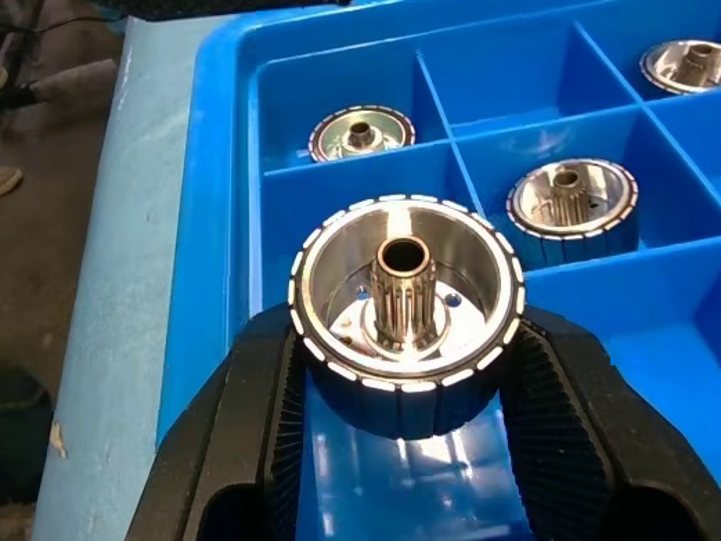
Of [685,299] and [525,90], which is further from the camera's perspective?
[525,90]

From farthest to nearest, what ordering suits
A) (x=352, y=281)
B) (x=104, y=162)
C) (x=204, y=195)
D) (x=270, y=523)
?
1. (x=104, y=162)
2. (x=204, y=195)
3. (x=352, y=281)
4. (x=270, y=523)

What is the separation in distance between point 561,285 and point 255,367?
0.086 meters

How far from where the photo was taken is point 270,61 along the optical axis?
0.180 m

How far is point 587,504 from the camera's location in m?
0.066

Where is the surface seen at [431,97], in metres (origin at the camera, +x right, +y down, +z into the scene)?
(0.022, -0.055, 0.174)

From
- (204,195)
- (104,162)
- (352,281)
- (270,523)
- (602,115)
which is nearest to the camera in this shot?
(270,523)

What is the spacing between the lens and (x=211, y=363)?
10.8 cm

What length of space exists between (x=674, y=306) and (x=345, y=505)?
0.099 meters

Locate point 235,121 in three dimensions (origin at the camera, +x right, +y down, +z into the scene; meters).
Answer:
(-0.035, -0.042, 0.153)

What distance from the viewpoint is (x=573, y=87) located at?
0.194 metres

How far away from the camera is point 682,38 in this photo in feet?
0.646

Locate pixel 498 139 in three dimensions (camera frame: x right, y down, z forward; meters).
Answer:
(0.040, -0.038, 0.160)

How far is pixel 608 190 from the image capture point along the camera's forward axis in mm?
154

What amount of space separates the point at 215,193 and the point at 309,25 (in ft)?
0.247

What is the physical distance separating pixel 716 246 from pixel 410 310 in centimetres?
8.8

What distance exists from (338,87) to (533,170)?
0.073 meters

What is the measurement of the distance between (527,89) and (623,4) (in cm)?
4.1

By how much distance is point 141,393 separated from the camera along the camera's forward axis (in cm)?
16.7

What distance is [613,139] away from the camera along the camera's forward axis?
6.50 inches

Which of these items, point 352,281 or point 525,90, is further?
point 525,90

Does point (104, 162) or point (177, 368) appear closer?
point (177, 368)

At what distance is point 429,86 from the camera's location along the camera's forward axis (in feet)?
0.574
